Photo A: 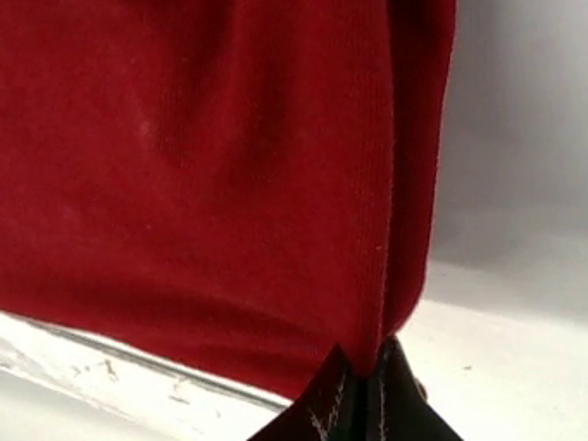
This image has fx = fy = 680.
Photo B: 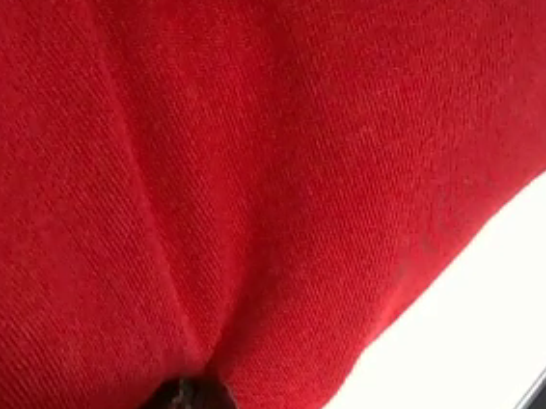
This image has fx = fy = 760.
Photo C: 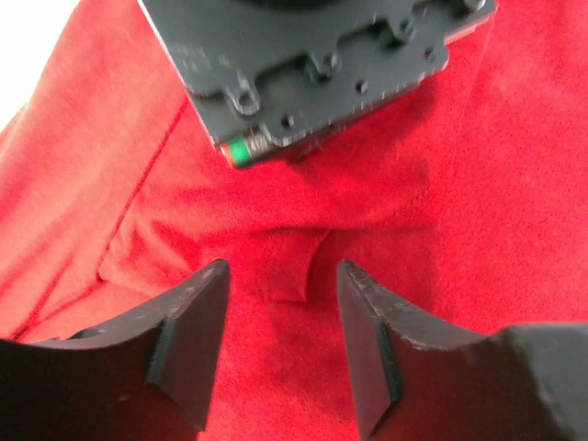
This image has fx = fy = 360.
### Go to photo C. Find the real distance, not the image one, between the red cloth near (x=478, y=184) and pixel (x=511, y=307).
5.5 cm

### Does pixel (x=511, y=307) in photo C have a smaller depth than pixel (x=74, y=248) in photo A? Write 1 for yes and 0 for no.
1

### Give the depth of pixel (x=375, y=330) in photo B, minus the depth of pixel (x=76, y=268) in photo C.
-2.7 cm

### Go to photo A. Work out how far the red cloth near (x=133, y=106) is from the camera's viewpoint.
16.3 cm

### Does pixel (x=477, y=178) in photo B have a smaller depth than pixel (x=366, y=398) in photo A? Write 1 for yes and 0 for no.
0

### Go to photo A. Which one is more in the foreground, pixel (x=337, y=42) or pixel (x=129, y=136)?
Pixel (x=337, y=42)

